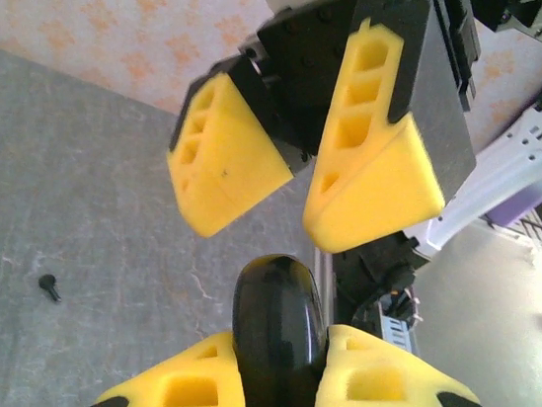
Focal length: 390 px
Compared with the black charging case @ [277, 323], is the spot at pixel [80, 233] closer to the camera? no
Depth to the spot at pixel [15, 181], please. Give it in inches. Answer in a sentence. The distance from the camera to the spot at pixel [15, 181] is 19 in.
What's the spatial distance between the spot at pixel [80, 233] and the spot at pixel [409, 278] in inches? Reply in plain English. Straight-line distance, the spot at pixel [80, 233] to the spot at pixel [409, 278]: 16 in.
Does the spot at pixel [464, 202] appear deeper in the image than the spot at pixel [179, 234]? no
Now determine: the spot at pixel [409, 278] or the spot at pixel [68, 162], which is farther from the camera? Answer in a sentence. In this photo, of the spot at pixel [409, 278] and the spot at pixel [68, 162], the more distant one is the spot at pixel [68, 162].
